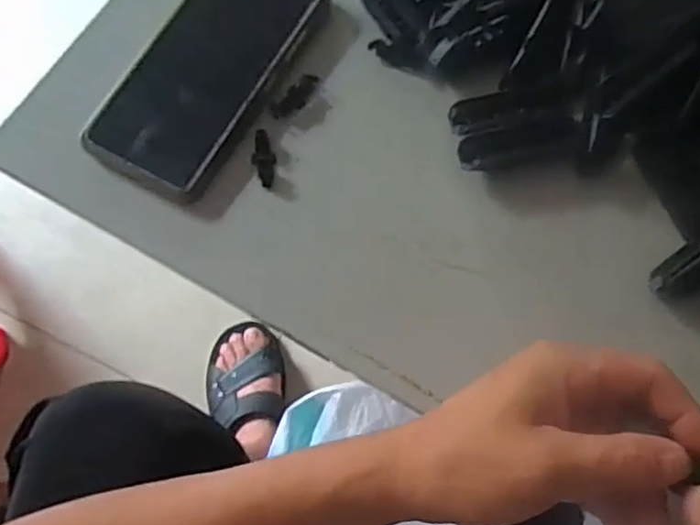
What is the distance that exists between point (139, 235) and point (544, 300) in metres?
0.233

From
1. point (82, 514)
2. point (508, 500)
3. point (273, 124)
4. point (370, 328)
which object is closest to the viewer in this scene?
point (508, 500)

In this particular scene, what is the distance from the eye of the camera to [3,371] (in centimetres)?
95.5

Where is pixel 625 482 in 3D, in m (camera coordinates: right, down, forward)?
(0.112, 0.090, 0.242)

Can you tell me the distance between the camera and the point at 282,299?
0.374 metres

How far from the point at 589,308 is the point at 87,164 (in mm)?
300

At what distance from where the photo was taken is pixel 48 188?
411mm

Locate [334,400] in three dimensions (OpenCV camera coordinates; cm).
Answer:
(-1.0, 10.8, 49.8)

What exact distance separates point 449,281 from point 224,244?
130 millimetres

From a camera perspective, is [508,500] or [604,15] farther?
[604,15]

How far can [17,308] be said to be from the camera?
0.974 metres

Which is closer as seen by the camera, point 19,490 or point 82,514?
point 82,514

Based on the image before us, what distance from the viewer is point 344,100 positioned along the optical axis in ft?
1.349

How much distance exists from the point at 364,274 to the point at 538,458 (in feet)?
0.526

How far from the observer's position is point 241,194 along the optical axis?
15.53 inches

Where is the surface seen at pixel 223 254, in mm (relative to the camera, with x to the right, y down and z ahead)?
(-69, -3, 383)

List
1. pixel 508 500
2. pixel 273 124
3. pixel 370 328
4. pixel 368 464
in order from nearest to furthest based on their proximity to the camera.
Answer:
pixel 508 500 < pixel 368 464 < pixel 370 328 < pixel 273 124

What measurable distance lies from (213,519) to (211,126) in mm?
223

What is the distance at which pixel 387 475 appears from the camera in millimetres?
271

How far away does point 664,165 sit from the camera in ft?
1.160

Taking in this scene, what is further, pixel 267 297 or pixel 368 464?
pixel 267 297

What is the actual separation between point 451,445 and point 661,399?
96 millimetres

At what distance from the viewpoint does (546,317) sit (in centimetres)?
35.9
